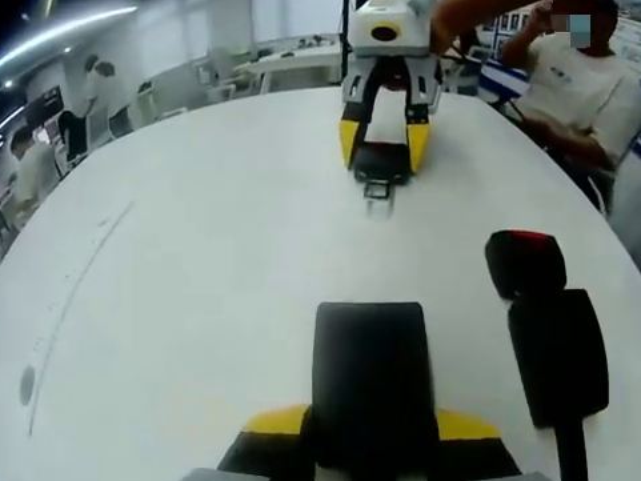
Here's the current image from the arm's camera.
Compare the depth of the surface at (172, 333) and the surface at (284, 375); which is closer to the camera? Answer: The surface at (284, 375).
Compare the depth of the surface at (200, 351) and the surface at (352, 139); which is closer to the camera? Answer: The surface at (200, 351).
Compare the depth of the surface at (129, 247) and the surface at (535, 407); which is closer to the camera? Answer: The surface at (535, 407).
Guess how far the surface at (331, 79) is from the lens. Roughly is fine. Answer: 2779 mm.
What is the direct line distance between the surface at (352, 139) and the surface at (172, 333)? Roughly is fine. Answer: 229 mm.
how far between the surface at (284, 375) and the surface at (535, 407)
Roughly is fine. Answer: 132 mm.
